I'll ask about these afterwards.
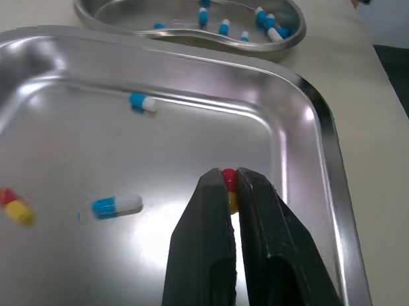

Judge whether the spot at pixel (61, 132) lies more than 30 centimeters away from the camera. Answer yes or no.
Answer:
No
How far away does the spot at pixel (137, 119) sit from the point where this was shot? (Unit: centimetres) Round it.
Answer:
Approx. 17 centimeters
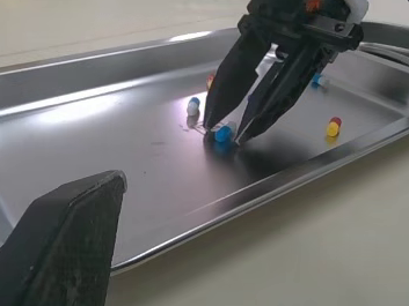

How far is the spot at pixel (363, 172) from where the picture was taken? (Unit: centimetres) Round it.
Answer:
Approx. 24 centimeters
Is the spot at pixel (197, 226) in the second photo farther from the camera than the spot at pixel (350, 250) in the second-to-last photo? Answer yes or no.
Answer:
Yes
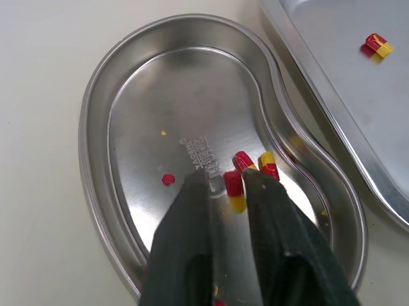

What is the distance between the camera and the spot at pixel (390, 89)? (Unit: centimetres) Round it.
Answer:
Approx. 16 centimeters
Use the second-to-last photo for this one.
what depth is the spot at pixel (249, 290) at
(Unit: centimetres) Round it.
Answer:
Approx. 17 centimeters
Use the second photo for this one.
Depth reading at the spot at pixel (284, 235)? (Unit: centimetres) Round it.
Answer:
Approx. 20 centimeters
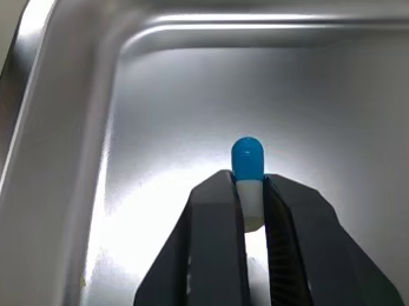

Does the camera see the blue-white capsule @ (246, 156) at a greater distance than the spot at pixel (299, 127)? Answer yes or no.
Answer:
No
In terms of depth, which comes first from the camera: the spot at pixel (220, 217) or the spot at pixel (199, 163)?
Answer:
The spot at pixel (220, 217)
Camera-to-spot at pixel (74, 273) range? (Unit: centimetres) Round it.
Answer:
Approx. 13 centimeters
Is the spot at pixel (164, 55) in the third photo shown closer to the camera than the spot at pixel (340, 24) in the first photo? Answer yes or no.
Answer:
Yes
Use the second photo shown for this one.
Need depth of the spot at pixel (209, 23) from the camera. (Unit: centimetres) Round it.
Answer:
Approx. 51 centimeters
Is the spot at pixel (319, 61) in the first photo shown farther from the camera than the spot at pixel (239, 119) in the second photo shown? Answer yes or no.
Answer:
No
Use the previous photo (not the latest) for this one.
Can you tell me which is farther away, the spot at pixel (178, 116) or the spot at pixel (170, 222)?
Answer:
The spot at pixel (178, 116)
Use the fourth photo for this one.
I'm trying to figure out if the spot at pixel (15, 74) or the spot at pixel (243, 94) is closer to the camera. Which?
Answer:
The spot at pixel (15, 74)
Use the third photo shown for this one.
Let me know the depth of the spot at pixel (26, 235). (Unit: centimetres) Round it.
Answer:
Approx. 14 centimeters
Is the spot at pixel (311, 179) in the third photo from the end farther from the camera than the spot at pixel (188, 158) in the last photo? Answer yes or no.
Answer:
Yes
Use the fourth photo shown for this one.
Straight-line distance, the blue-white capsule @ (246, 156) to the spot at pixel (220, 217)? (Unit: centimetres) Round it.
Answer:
Approx. 3 centimeters
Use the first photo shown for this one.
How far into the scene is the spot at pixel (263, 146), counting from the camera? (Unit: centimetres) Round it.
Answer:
Approx. 16 centimeters
